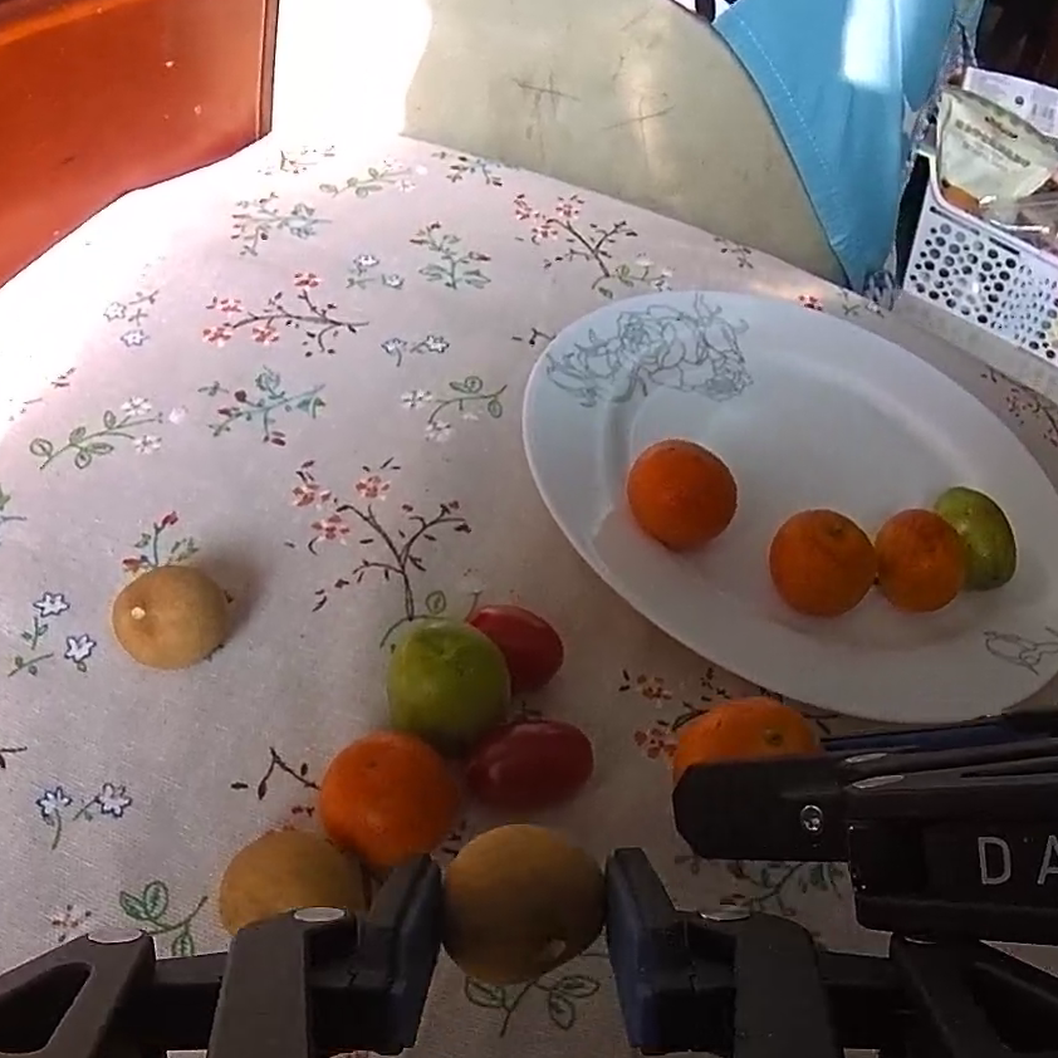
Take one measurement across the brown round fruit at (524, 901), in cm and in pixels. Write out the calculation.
Actual size: about 2.5 cm
Opposite edges: (523, 824), (526, 982)
Apparent size = sqrt((526 - 523)^2 + (982 - 824)^2) = 158 px
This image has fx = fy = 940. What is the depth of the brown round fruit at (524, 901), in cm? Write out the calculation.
Depth = focal length * actual size / apparent size = 940 * 2.5 / 158 = 14.9 cm
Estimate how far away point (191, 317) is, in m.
0.319
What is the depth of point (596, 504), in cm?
27.1
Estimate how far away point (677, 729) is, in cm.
24.1
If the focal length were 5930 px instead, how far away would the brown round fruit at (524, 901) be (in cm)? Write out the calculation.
Depth = focal length * actual size / apparent size = 5930 * 2.5 / 158 = 93.8 cm
